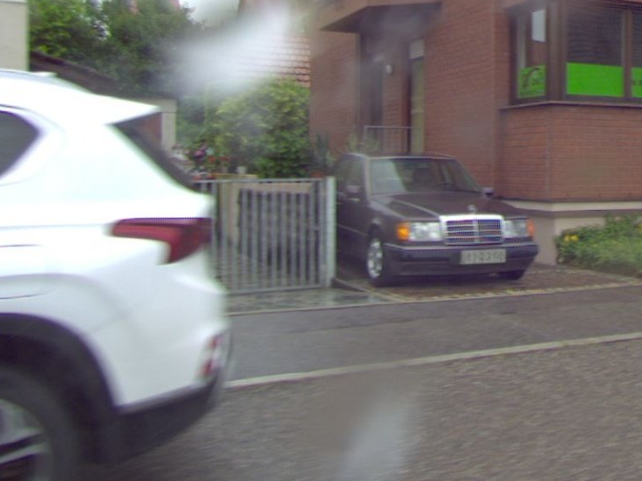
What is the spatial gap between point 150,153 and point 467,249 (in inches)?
224

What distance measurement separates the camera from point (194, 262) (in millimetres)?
3524

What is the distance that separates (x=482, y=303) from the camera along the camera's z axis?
8.59m

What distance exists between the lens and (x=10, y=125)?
3298 millimetres

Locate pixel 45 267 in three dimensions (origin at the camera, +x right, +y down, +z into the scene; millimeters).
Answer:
(-915, 76, 3222)

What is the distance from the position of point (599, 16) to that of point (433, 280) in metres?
8.59

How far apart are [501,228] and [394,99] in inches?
289

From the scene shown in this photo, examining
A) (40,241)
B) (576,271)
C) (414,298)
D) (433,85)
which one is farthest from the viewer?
(433,85)

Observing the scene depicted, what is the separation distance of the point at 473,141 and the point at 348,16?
450 centimetres

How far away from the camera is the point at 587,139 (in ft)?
35.7

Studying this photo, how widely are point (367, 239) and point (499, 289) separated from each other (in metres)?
1.57

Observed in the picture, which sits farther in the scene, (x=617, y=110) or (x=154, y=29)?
(x=154, y=29)

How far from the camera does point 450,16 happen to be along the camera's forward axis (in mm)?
13346

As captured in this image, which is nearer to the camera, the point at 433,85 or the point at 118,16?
the point at 433,85

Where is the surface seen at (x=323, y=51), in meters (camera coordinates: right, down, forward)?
(0.06, -4.17, 19.90)

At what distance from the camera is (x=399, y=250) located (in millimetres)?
8702

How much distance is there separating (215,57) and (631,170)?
1578cm

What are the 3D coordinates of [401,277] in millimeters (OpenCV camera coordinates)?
(908, 399, 9610)

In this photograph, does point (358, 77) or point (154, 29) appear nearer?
point (358, 77)

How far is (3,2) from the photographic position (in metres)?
8.75

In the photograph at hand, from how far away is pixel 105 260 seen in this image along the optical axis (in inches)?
131

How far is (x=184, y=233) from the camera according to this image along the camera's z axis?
3553mm

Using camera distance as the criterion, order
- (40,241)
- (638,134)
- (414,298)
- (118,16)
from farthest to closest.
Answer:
(118,16)
(638,134)
(414,298)
(40,241)
